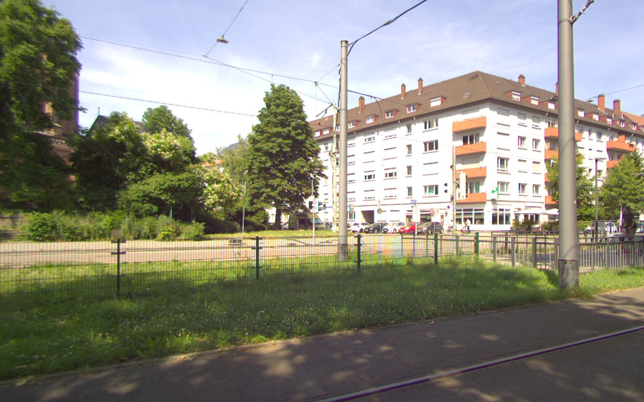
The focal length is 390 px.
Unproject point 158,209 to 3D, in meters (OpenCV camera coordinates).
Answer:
(-13.61, 0.68, 32.99)

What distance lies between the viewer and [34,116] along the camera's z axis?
29542 mm

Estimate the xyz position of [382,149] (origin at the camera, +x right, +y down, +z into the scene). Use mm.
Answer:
(9140, -7490, 58126)

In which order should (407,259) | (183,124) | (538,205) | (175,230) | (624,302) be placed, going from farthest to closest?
1. (183,124)
2. (538,205)
3. (175,230)
4. (407,259)
5. (624,302)

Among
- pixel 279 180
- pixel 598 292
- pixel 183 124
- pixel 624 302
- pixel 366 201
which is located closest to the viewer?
pixel 624 302

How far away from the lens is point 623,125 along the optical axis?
61.0 metres

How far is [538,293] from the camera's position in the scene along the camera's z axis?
22.4 feet

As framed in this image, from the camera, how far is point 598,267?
9598 millimetres

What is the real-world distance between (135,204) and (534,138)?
158 feet

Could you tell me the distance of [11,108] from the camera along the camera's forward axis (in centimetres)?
2620

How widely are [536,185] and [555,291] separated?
49.6 metres

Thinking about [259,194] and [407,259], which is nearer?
[407,259]

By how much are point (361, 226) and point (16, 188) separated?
37.0 m

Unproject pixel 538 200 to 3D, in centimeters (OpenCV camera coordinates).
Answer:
(2864, -7, 5008)

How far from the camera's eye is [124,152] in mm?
32038

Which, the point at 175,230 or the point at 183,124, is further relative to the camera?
the point at 183,124

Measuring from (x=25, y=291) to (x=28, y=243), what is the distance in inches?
753

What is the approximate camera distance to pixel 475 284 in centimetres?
795

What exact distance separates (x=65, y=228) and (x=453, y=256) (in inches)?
1007

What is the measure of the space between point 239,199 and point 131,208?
41.4ft

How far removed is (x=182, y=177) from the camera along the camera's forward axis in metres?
30.7

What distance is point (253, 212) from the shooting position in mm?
46044
